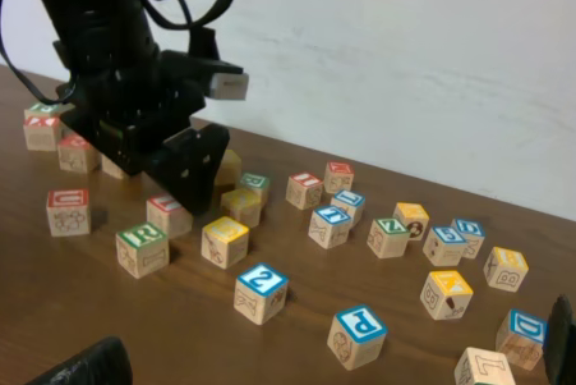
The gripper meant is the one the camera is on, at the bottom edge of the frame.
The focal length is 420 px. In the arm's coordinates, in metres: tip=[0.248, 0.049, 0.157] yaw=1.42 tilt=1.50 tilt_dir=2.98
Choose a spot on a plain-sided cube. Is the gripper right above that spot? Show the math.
Plain-sided cube: at (483, 377)
Where the gripper would land: below the picture
Offset right in the picture ≈ 0.131 m
Offset up in the picture ≈ 0.126 m
Picture right, in the arm's axes = (cos(yaw), sin(yaw)) = (cos(1.42), sin(1.42)) = (0.150, 0.989)
Picture up, in the arm's axes = (-sin(yaw), cos(yaw)) = (-0.989, 0.150)
Move = offset right * picture right + offset up * picture up = 0.131 * (0.150, 0.989) + 0.126 * (-0.989, 0.150) = (-0.105, 0.148) m
New position = tip + move = (0.248, 0.049) + (-0.105, 0.148) = (0.143, 0.197) m
Length of the move = sqrt((-0.105)^2 + 0.148^2) = 0.181 m
Lined up (within 0.02 m)? 0.181 >= 0.02, so no
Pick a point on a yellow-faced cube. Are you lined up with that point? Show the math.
Yellow-faced cube: at (506, 265)
Where the gripper would land: below the picture
Offset right in the picture ≈ 0.199 m
Offset up in the picture ≈ 0.269 m
Picture right, in the arm's axes = (cos(yaw), sin(yaw)) = (cos(1.42), sin(1.42)) = (0.150, 0.989)
Picture up, in the arm's axes = (-sin(yaw), cos(yaw)) = (-0.989, 0.150)
Move = offset right * picture right + offset up * picture up = 0.199 * (0.150, 0.989) + 0.269 * (-0.989, 0.150) = (-0.236, 0.237) m
New position = tip + move = (0.248, 0.049) + (-0.236, 0.237) = (0.012, 0.286) m
Length of the move = sqrt((-0.236)^2 + 0.237^2) = 0.334 m
Lined up (within 0.02 m)? 0.334 >= 0.02, so no
